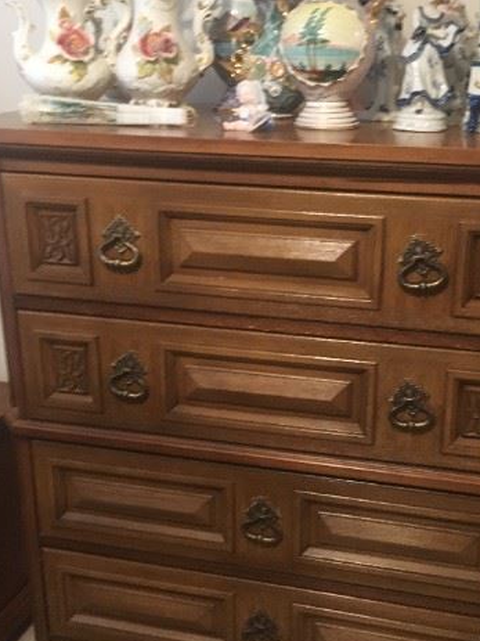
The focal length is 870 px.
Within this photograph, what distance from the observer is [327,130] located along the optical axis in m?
1.31

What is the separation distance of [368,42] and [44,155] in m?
0.51

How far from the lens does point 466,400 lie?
124cm

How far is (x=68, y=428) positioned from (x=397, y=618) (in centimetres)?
62

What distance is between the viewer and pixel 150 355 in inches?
53.8

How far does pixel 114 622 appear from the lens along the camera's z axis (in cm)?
157

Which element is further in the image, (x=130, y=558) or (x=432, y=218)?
(x=130, y=558)

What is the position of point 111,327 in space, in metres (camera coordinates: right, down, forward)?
(-0.20, 0.01, 1.37)

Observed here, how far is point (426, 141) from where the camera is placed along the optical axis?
3.93ft

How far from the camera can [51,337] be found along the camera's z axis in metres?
1.40

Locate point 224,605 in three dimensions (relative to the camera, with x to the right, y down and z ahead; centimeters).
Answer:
(-3, 49, 148)

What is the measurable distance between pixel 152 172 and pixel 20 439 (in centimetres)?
52

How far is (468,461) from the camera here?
4.15 feet

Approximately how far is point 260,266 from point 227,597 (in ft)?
1.93

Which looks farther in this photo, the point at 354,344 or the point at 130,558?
the point at 130,558

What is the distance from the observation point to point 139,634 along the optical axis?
5.10ft

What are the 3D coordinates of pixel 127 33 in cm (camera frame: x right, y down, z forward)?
(-17, -45, 139)

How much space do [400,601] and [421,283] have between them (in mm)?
531

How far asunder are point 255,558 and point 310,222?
57cm

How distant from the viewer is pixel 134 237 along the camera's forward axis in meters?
1.31
